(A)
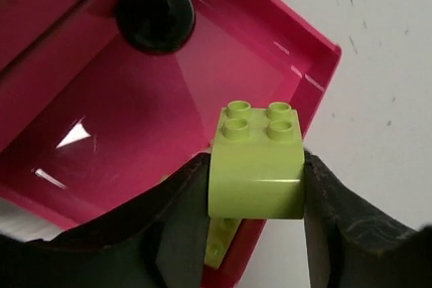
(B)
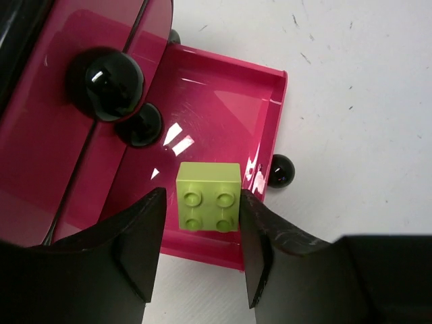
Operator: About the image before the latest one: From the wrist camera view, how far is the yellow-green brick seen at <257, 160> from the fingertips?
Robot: About 0.6 inches.
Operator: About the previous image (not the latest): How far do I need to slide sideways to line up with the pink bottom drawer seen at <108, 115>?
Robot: Just about 3.4 inches left.
